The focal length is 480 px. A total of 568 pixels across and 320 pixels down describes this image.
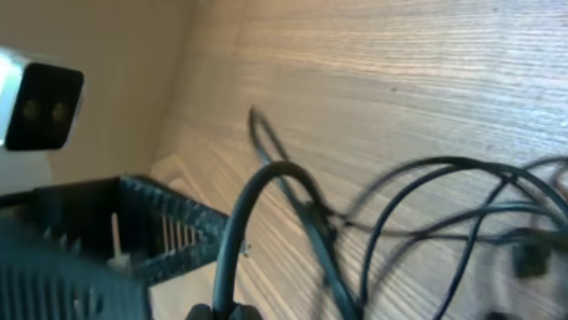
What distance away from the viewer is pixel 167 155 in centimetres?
81.8

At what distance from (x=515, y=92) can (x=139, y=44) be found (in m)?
0.680

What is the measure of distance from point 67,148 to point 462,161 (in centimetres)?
70.0

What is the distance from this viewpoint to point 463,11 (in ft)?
1.059

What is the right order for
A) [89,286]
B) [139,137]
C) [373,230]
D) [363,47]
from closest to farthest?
[89,286], [373,230], [363,47], [139,137]

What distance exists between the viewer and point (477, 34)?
1.017 ft

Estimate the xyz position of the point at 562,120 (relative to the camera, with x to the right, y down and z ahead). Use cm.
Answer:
(13.8, -2.0, 25.6)

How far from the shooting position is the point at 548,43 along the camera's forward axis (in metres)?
0.270

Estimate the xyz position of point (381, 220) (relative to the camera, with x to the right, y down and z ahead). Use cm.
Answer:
(6.7, 4.3, 34.9)

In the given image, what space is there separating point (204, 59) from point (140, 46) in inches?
5.86

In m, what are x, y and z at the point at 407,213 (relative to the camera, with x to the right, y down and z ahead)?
(0.080, 0.035, 0.329)

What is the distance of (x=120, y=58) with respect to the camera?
0.807 m

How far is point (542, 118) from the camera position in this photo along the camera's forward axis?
0.870ft

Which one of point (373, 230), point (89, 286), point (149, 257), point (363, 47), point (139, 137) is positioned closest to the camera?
point (89, 286)

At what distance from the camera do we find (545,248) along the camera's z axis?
9.89 inches

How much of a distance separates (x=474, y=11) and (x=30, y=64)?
0.867 feet

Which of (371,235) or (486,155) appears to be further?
(371,235)

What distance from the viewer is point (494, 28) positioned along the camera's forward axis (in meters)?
0.300

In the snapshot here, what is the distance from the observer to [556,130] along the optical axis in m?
0.258

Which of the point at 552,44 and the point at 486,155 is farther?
the point at 486,155

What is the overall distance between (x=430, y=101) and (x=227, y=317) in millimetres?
275

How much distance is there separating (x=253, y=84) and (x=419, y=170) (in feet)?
0.960

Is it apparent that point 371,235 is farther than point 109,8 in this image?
No
